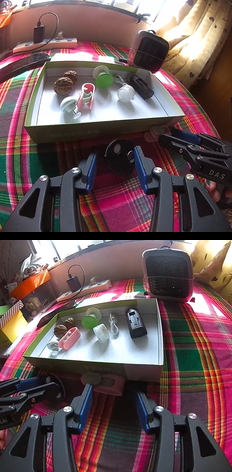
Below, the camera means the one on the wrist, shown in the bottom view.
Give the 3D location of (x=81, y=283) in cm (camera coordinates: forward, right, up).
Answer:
(52.0, -18.4, 40.0)

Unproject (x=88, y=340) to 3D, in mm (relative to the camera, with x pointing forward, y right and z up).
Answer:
(205, -50, 29)

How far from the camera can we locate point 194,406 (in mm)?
96

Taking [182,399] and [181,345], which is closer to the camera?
[182,399]

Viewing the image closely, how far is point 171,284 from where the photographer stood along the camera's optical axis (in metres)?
0.193

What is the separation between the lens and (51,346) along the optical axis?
0.196 meters

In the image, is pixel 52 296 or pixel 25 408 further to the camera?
pixel 52 296

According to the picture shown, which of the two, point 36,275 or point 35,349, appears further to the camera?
point 36,275

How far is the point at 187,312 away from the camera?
197 millimetres

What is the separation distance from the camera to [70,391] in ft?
0.482

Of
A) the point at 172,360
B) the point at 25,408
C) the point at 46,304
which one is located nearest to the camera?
the point at 25,408

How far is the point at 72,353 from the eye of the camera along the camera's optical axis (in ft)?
0.637

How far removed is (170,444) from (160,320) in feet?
0.455

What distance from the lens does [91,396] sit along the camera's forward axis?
0.108m

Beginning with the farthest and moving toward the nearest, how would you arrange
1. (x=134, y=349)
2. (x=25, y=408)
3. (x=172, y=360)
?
(x=134, y=349) → (x=172, y=360) → (x=25, y=408)

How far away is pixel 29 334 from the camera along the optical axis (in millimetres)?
331

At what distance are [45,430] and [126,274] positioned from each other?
0.610 metres

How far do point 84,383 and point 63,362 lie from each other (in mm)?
41

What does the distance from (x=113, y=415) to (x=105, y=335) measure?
4.59 inches

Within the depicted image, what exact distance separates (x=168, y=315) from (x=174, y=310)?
0.029 meters

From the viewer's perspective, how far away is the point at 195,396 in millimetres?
102

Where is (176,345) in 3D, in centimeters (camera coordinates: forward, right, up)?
(15.3, 9.0, 1.5)

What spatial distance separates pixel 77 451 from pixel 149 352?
0.518ft
